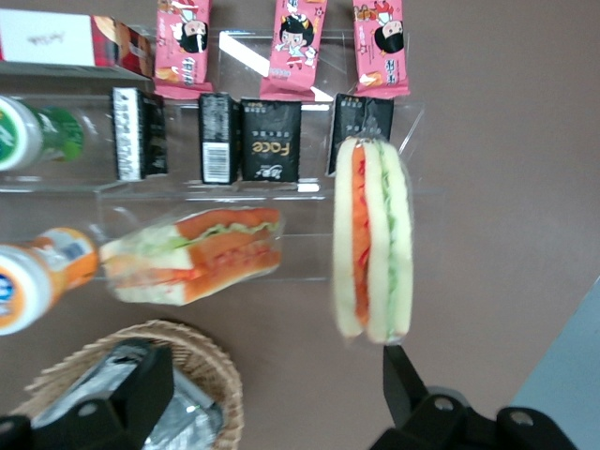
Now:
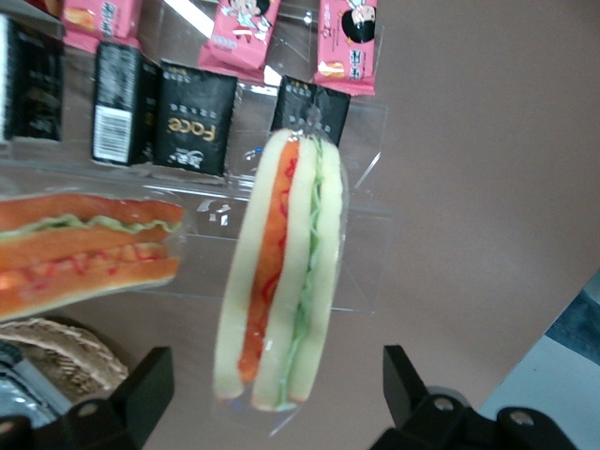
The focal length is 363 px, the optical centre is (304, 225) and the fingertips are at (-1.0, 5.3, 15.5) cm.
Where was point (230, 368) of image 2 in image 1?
[350, 316]
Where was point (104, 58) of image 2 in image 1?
[205, 106]
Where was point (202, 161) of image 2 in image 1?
[282, 172]
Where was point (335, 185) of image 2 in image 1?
[398, 175]
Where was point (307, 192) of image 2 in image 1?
[378, 184]
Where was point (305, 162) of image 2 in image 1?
[371, 162]
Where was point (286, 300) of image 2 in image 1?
[379, 266]
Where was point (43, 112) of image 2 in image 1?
[159, 153]
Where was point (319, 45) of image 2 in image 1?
[358, 61]
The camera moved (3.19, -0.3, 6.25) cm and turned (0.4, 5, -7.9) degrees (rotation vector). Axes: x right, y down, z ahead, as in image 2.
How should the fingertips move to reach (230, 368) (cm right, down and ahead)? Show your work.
Same point in image 1: (350, 316)
Lens distortion: small
With the camera's turn undone = (350, 316) rotated by (-0.4, -5, 7.9) degrees = (305, 321)
Shift in x = 305 - 230 = 75 px
Pixels from centre = 305 - 304 = 1 px
Depth = (focal length * move right - pixels from centre * move ahead) / shift = (363 * 3.19 - 1 * 6.25) / 75 = (1157.97 - 6.25) / 75 = 1151.72 / 75 = 15.4 cm
Right of the camera = (x - centre x) * depth / focal length = (230 - 304) * 15.4 / 363 = -3.1 cm
Down from the camera = (y - centre y) * depth / focal length = (368 - 225) * 15.4 / 363 = 6.1 cm
Offset = (right, down, depth) - fingertips = (-3.1, 6.1, 15.4) - (-1.0, 5.3, 15.5) = (-2.1, 0.8, -0.1) cm
Between the fingers? maybe
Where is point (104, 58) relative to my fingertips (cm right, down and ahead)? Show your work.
Same point in image 1: (205, 106)
Lens distortion: small
With the camera's turn undone = (205, 106) rotated by (-0.4, -5, 7.9) degrees = (188, 91)
Shift in x = 188 - 104 = 84 px
Pixels from centre = 188 - 304 = -116 px
Depth = (focal length * move right - pixels from centre * move ahead) / shift = (363 * 3.19 - (-116) * 6.25) / 84 = (1157.97 - (-725)) / 84 = 1882.97 / 84 = 22.4 cm
Right of the camera ~ -12.5 cm
Down from the camera ~ -10.5 cm
Offset = (right, down, depth) - fingertips = (-12.5, -10.5, 22.4) - (-1.0, 5.3, 15.5) = (-11.5, -15.8, 6.9) cm
Between the fingers? no
